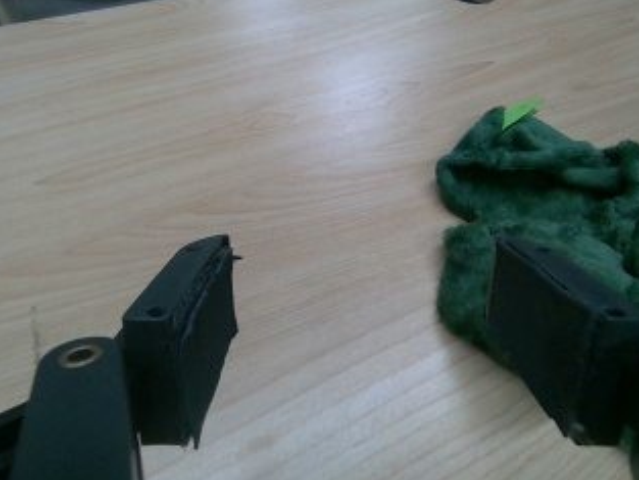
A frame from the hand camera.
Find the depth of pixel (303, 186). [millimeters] 253 millimeters
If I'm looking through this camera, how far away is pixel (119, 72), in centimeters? 30.8 centimeters
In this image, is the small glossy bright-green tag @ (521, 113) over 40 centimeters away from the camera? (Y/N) N
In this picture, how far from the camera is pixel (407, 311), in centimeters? 20.9 centimeters
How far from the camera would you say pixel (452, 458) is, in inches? 6.8 inches
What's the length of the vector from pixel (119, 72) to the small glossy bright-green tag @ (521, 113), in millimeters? 266 millimeters
